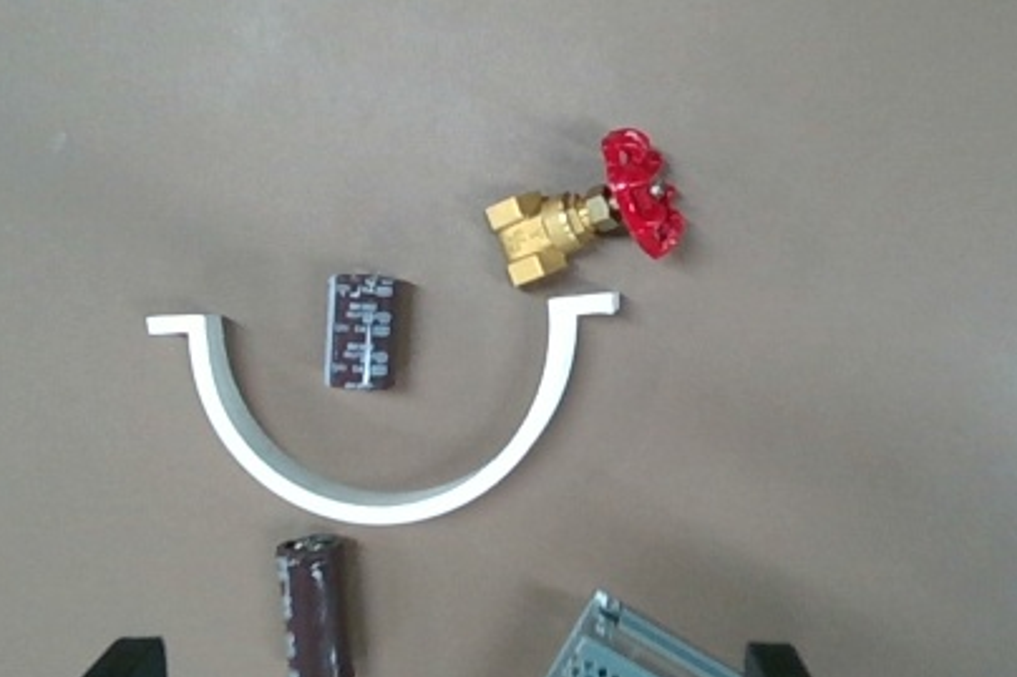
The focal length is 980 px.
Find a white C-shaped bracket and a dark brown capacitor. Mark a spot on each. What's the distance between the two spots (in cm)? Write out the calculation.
White C-shaped bracket: pixel (353, 504), depth ≈ 41.0 cm
Dark brown capacitor: pixel (310, 565), depth ≈ 41.4 cm
Gap in the image plane ≈ 3.3 cm
Depth gap = 41.4 − 41.0 = 0.4 cm
Total distance = √(gap in the image plane² + depth gap²) = √(3.3² + 0.4²) = 3.3 cm
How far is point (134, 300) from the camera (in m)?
0.44
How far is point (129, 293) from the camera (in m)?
0.44
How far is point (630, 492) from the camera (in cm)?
41.3
